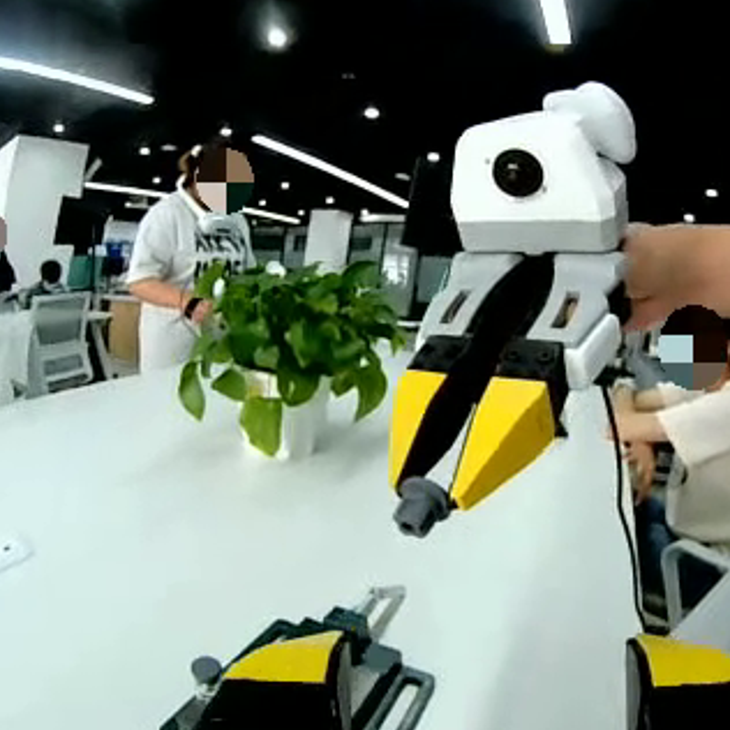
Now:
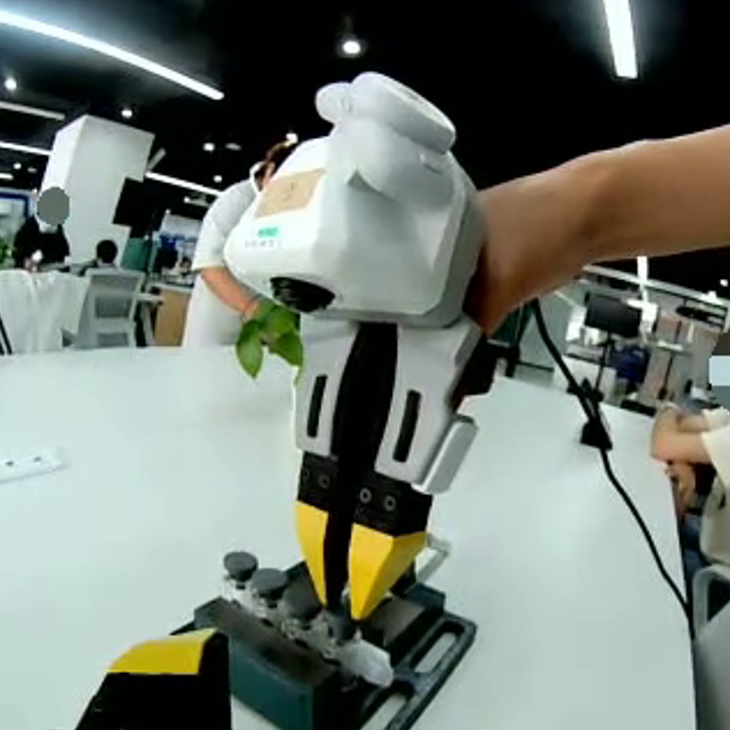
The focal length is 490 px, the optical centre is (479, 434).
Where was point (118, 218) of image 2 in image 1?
[59, 237]
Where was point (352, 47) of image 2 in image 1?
[277, 37]
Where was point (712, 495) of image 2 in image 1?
[673, 471]
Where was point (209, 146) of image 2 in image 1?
[144, 150]
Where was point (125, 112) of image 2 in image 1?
[57, 127]
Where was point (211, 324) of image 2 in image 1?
[165, 339]
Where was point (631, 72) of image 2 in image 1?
[565, 40]
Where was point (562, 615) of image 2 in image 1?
[518, 653]
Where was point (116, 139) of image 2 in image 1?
[51, 157]
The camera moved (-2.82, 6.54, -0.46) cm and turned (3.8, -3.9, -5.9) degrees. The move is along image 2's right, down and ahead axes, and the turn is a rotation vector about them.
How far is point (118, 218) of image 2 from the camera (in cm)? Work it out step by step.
In image 1: (59, 237)
Lens distortion: too large to triangulate
Depth by eye ≈ 288.1 cm
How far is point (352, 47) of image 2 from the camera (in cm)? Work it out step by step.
In image 1: (277, 37)
Lens distortion: too large to triangulate
Depth by eye ≈ 274.1 cm
